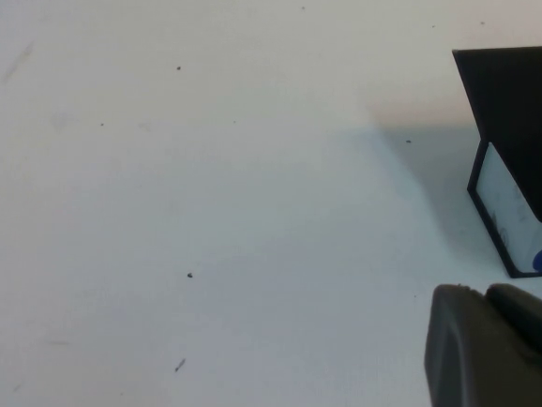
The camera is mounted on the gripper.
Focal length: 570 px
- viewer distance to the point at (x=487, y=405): 7 cm.
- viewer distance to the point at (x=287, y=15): 51 cm.
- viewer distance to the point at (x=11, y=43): 47 cm.
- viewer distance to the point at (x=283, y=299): 27 cm.
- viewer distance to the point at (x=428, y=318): 26 cm.
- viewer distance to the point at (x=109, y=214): 32 cm.
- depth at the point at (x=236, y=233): 30 cm.
